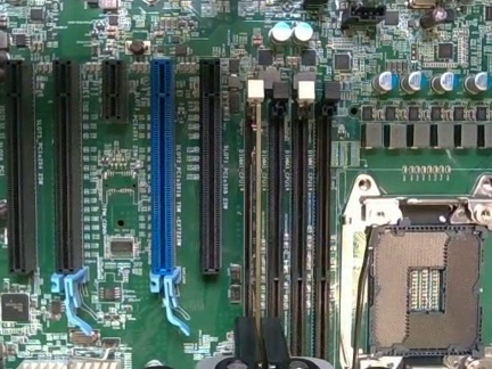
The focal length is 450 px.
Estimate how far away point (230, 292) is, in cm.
19.9
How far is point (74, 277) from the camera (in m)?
0.188
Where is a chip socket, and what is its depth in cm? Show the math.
Position in the image: (426, 268)
Opposite edges: (427, 226), (427, 354)
Size in the image = 354 - 226 = 128 px
True size ≈ 5.8 cm
Depth = focal length × true size / size in the image = 450 × 5.8 / 128 = 20.4 cm
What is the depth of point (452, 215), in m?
0.198
